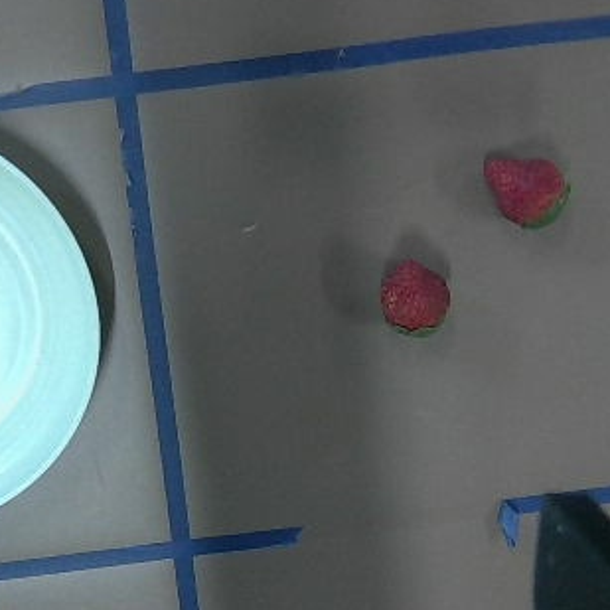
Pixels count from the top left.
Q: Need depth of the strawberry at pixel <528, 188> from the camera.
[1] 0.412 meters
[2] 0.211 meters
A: 1
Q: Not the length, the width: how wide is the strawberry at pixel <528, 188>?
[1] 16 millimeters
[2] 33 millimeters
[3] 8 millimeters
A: 2
